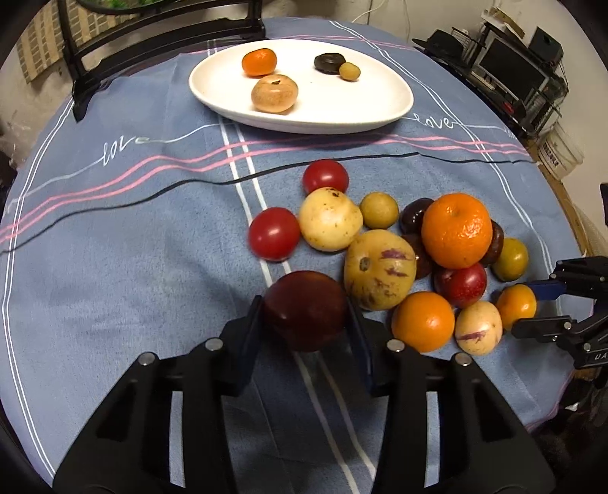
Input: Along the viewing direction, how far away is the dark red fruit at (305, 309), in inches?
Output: 3.8 in
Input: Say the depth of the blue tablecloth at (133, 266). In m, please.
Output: 0.124 m
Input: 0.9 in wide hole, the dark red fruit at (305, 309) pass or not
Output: no
